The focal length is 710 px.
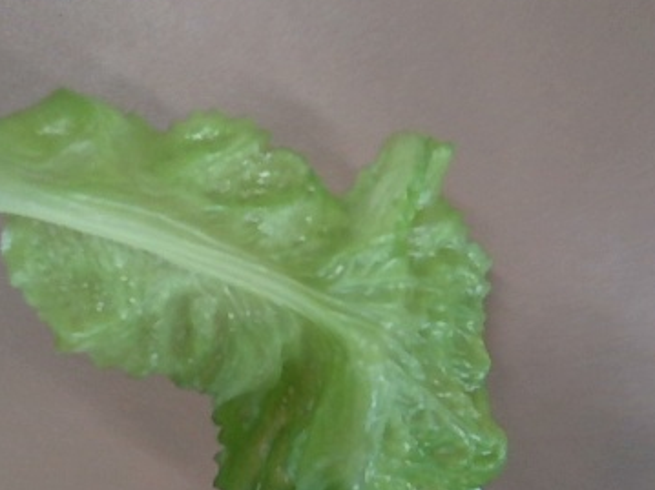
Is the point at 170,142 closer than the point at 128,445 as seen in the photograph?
Yes

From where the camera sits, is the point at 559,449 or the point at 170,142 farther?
the point at 559,449

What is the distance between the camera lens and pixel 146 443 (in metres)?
0.24

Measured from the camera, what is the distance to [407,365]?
0.15 metres

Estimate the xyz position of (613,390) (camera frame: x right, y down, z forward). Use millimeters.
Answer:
(97, 49, 231)

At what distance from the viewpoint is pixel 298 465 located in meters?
0.14

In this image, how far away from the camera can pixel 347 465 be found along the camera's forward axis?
5.59 inches

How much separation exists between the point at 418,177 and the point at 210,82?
0.09 meters

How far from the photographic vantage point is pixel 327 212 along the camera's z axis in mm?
153

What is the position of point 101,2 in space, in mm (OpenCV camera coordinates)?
(-68, -73, 223)

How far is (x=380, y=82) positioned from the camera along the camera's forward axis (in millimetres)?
223

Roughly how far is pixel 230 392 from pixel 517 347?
11.4cm

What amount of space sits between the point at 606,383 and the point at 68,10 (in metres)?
0.21

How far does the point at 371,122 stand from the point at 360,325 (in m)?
0.10

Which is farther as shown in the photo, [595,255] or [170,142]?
[595,255]

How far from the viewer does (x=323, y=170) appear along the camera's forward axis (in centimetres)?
22.7

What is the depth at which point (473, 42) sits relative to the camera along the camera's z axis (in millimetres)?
222

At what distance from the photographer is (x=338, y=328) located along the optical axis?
0.15 meters

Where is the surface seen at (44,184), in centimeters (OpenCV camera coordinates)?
(-5.5, -1.2, 14.2)

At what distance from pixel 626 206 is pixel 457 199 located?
0.06 metres
